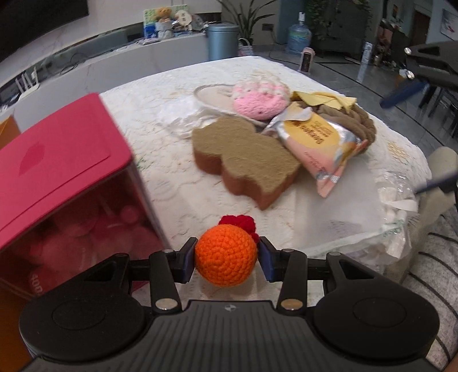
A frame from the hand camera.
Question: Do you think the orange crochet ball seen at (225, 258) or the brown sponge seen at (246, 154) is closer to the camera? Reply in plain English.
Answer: Looking at the orange crochet ball seen at (225, 258) and the brown sponge seen at (246, 154), what sits nearer the lens is the orange crochet ball.

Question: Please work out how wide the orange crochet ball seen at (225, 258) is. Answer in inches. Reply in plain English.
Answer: Measured across, the orange crochet ball seen at (225, 258) comes to 1.5 inches.

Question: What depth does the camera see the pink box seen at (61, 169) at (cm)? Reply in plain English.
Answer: The distance from the camera to the pink box seen at (61, 169) is 8.0 centimetres.

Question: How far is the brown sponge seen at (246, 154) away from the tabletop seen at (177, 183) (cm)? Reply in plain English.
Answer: A straight line from the brown sponge seen at (246, 154) to the tabletop seen at (177, 183) would be 8.1 centimetres long.

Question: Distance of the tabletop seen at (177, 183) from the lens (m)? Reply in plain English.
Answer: The tabletop seen at (177, 183) sits 0.232 metres from the camera.

